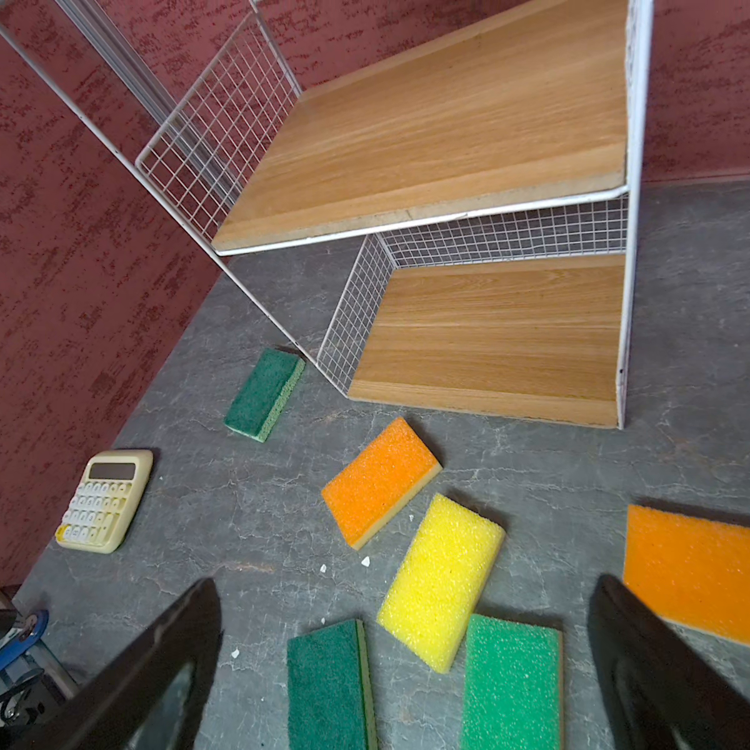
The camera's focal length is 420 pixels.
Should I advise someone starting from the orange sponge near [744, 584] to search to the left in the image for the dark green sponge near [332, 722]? Yes.
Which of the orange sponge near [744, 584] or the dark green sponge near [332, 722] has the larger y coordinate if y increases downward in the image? The dark green sponge.
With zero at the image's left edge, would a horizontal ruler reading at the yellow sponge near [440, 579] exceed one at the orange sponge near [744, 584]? No.
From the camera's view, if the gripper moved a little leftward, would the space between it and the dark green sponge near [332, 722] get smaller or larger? Smaller.
